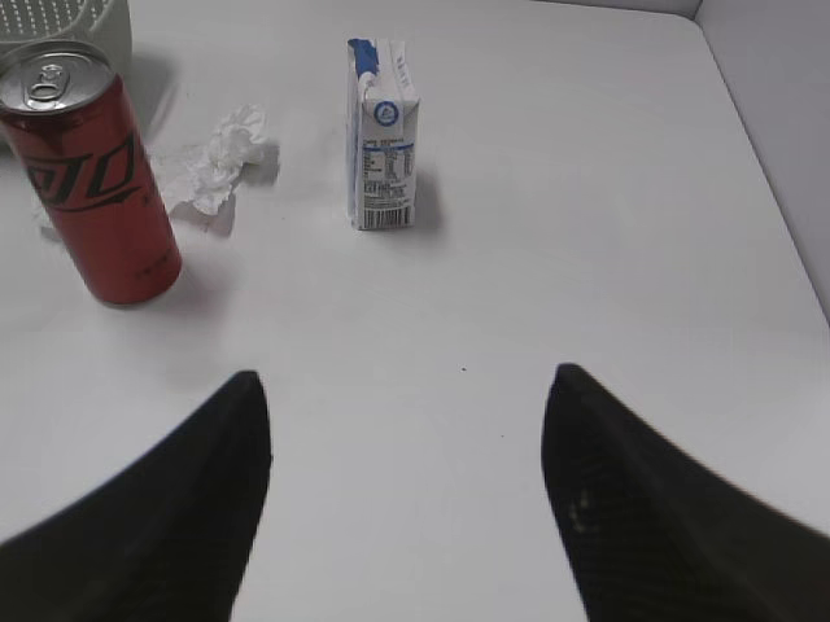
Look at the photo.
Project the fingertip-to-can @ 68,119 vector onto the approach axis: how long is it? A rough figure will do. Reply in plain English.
Close to 7 inches.

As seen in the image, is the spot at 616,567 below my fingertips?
Yes.

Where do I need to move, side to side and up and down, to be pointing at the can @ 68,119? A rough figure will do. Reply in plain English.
Approximately 6 inches to the left and 1 inch up.

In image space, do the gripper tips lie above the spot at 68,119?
No.

